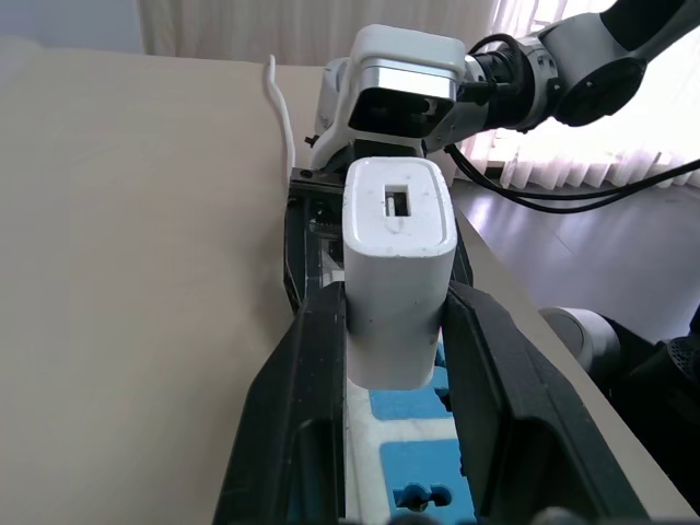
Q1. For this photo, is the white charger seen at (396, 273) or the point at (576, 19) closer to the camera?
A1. the white charger seen at (396, 273)

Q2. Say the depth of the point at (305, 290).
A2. around 170 mm

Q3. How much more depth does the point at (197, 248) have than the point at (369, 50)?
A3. around 54 mm

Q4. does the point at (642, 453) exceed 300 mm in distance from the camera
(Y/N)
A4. N

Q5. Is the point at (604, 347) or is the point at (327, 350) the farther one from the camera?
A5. the point at (604, 347)

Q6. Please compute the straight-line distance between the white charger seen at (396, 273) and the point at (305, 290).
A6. around 89 mm

